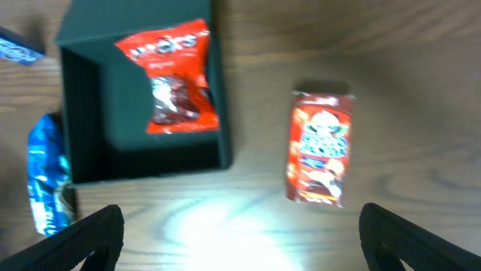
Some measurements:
Query: Is the gap between the fingertips and the box at (114, 153) smaller than 25 centimetres?
Result: nope
